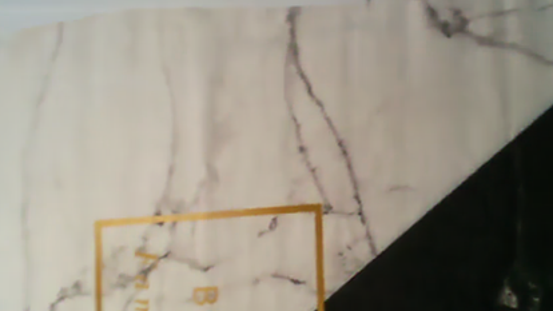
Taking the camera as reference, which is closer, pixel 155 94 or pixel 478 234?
pixel 478 234

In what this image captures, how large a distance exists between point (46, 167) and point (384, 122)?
0.261 meters

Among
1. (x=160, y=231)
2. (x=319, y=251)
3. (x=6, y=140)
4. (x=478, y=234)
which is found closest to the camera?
(x=478, y=234)

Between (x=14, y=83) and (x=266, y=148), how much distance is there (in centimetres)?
20.8

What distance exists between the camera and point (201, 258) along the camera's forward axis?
448 millimetres

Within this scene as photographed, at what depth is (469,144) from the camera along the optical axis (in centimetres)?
40.4

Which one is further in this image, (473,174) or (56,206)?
(56,206)

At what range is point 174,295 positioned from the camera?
452 millimetres

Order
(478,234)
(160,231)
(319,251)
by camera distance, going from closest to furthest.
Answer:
1. (478,234)
2. (319,251)
3. (160,231)

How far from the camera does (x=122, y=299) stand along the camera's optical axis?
462mm

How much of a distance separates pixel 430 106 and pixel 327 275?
0.139 meters

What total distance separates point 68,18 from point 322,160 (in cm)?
22.6

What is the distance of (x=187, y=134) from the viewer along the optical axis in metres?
0.454

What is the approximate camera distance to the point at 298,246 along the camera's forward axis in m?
0.430

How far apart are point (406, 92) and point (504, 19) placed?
81 millimetres

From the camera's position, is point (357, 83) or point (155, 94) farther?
point (155, 94)

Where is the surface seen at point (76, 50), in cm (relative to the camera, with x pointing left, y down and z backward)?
(15.2, -8.0, -47.8)

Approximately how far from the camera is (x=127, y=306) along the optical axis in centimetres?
46.1

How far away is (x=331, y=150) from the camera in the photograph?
1.401ft

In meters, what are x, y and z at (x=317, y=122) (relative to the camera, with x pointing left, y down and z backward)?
(-0.029, -0.024, -0.431)

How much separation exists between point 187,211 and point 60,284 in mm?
116

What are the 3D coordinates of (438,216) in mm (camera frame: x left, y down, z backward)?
(-111, 42, -407)

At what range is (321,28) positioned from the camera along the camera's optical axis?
17.02 inches
